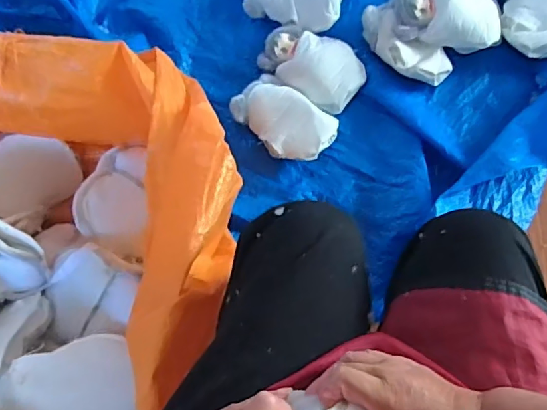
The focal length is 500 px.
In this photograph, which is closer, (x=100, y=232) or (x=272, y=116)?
(x=100, y=232)

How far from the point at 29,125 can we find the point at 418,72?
0.62m

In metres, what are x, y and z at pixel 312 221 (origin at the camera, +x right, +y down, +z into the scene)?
(0.041, 0.018, 0.502)

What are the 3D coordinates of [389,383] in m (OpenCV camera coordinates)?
(0.089, 0.136, 0.365)

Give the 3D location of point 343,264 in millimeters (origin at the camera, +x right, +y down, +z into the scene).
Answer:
(71, 60, 492)

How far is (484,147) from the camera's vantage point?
0.86 m

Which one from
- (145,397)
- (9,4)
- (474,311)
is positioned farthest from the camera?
(9,4)

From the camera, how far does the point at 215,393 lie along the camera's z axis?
1.411 feet

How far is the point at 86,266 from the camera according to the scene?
71.6cm

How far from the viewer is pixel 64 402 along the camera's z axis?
24.92 inches

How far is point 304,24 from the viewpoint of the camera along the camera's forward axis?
37.52 inches

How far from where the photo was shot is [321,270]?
0.48m

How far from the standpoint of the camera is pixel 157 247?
61.4cm

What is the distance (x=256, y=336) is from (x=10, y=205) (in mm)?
592

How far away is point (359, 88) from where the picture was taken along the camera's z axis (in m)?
0.92

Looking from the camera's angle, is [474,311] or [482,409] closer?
[482,409]

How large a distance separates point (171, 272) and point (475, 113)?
0.64 m

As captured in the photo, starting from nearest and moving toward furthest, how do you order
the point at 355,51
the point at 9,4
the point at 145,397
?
1. the point at 145,397
2. the point at 355,51
3. the point at 9,4

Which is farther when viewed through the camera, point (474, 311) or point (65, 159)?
point (65, 159)

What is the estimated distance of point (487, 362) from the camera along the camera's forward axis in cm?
41.8

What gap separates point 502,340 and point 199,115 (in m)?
0.46

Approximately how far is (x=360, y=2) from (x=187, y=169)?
0.56 meters

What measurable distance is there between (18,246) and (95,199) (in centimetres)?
12.1
